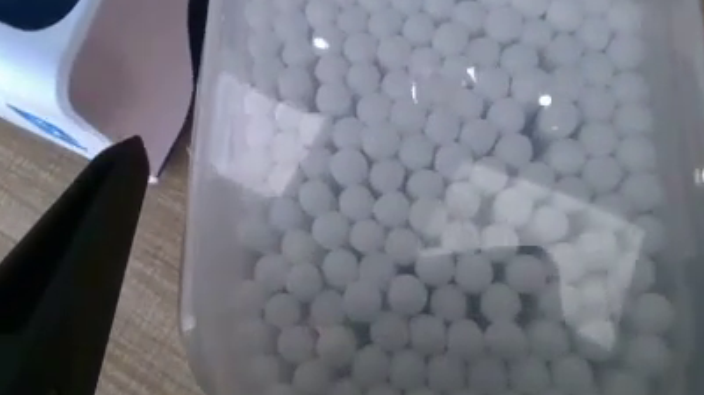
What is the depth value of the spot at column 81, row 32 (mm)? The depth of the spot at column 81, row 32 is 108 mm.
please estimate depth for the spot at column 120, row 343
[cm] Measured from the camera, the spot at column 120, row 343 is 15.4 cm away.
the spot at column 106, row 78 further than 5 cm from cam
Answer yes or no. yes
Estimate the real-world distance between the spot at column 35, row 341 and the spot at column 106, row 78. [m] The spot at column 35, row 341 and the spot at column 106, row 78 sit about 0.065 m from each other.
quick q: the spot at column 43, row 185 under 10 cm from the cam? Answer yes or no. no
